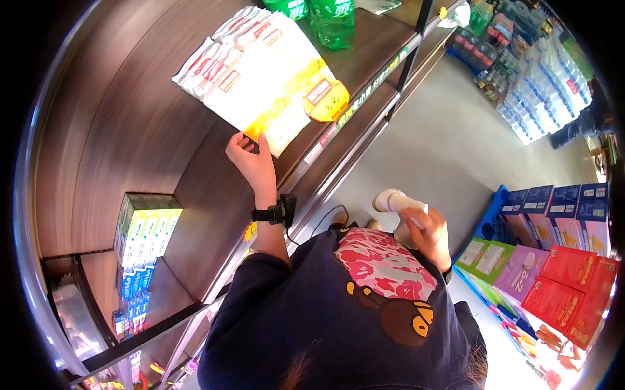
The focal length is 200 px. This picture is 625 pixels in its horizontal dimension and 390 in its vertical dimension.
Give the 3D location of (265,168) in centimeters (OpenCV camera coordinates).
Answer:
(-10.1, -7.6, 36.2)

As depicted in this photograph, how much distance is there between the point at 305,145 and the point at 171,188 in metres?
0.453

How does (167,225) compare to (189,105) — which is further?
(167,225)

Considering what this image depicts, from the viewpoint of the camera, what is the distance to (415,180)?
1222 mm

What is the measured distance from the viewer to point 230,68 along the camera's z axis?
0.944 feet

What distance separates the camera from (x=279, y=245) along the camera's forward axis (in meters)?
0.391

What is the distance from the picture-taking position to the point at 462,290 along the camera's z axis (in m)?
1.152

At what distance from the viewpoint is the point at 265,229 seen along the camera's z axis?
0.376 meters

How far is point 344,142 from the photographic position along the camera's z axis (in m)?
0.926

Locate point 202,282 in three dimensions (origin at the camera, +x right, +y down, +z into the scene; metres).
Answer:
(-0.364, 0.231, 0.519)

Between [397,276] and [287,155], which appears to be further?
[287,155]

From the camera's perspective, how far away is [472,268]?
91.0 centimetres

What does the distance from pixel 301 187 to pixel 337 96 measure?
0.501 meters

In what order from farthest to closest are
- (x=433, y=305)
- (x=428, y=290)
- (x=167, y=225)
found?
1. (x=167, y=225)
2. (x=428, y=290)
3. (x=433, y=305)

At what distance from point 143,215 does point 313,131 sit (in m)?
0.503

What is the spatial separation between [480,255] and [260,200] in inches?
48.40

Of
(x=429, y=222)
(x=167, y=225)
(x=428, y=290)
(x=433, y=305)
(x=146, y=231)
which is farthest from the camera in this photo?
(x=167, y=225)

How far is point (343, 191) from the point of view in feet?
4.419

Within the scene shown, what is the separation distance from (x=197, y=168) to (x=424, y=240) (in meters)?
0.619

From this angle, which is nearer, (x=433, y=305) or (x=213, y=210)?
(x=433, y=305)

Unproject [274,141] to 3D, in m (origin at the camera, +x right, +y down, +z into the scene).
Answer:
(-0.103, -0.157, 0.441)

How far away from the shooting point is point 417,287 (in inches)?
8.88

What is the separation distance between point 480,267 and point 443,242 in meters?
0.879
